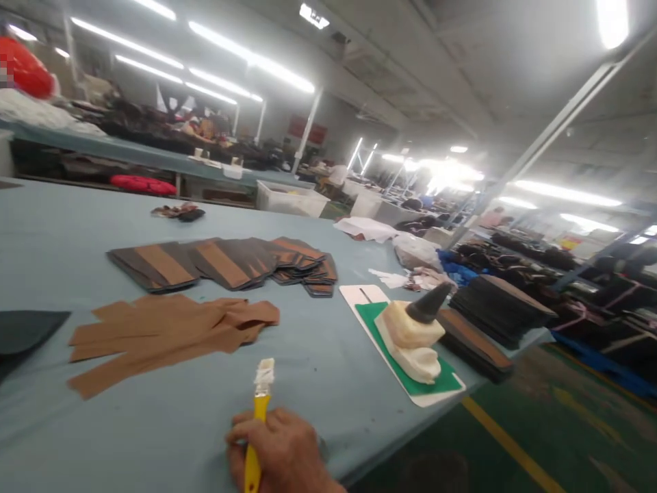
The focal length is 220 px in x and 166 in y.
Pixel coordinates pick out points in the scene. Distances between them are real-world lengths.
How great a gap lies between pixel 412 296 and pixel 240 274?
59.6 centimetres

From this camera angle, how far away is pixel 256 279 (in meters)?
0.610

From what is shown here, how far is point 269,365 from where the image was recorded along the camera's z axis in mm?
332

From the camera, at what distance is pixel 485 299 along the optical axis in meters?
0.701

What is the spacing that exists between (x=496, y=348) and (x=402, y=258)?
57.2 cm

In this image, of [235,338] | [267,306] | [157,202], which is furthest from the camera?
[157,202]

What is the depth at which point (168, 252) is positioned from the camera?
0.610 meters

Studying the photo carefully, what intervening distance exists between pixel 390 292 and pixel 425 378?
0.368m

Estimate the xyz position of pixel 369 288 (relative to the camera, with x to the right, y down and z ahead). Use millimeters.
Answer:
(142, 194, 739)

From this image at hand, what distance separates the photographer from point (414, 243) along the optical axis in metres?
1.067

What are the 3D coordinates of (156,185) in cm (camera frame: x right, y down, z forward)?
(-135.4, -63.4, 181.0)

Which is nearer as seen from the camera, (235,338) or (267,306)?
(235,338)

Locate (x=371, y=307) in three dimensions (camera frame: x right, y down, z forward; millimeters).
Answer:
(126, 237, 625)

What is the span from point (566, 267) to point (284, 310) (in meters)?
4.040

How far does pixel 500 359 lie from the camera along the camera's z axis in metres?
0.499

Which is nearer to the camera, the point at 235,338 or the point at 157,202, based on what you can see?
the point at 235,338

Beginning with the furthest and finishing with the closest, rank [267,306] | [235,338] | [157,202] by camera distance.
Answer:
[157,202] → [267,306] → [235,338]

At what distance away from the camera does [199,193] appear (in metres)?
2.833

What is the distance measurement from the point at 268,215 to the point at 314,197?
1.412 m

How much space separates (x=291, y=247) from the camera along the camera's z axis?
739 mm

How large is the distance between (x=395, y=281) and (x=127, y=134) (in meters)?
2.793

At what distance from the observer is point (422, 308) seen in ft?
1.563

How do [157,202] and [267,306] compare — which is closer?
[267,306]
